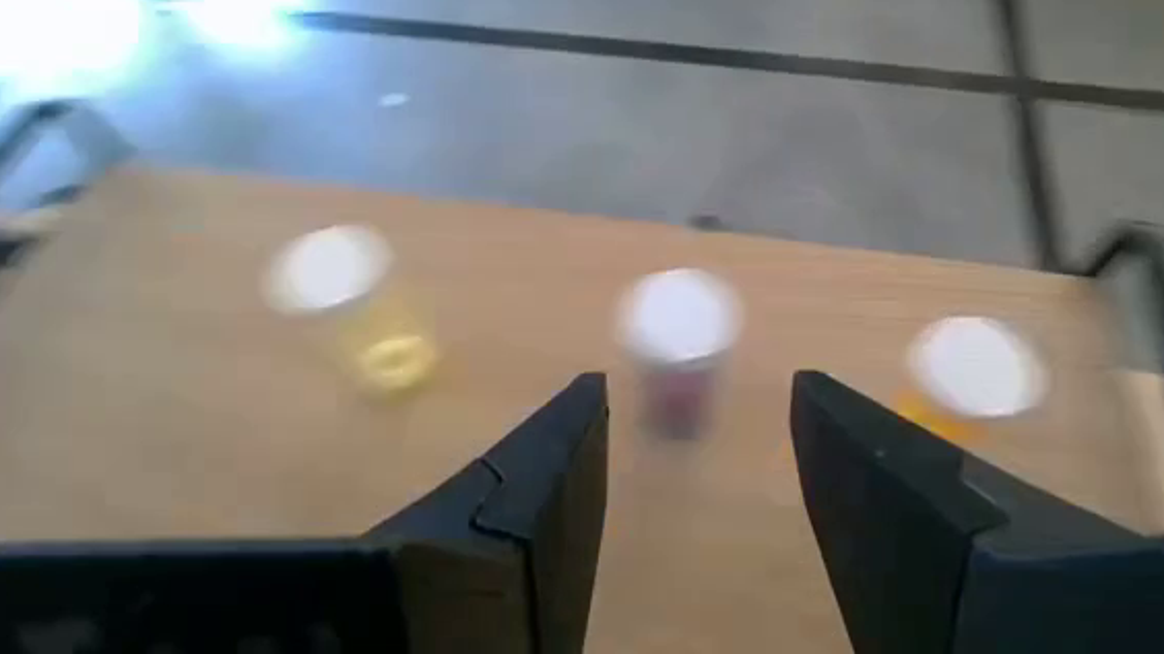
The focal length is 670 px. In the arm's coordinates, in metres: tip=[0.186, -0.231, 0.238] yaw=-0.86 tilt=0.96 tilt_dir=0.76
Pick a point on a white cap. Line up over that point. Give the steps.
White cap: pixel (979, 374)
Spot straight below the gripper: (702, 545)
Offset right in the picture ≈ 0.066 m
Offset up in the picture ≈ 0.024 m
Picture right, in the arm's axes = (cos(yaw), sin(yaw)) = (cos(-0.86), sin(-0.86)) = (0.652, -0.758)
Picture up, in the arm's axes = (-sin(yaw), cos(yaw)) = (0.758, 0.652)
Move = offset right * picture right + offset up * picture up = 0.066 * (0.652, -0.758) + 0.024 * (0.758, 0.652) = (0.061, -0.034) m
Goal = tip + move = (0.186, -0.231) + (0.061, -0.034) = (0.247, -0.265) m
Distance to move = sqrt(0.061^2 + (-0.034)^2) = 0.070 m
Lined up to begin with (within 0.02 m)? 0.070 >= 0.02, so no
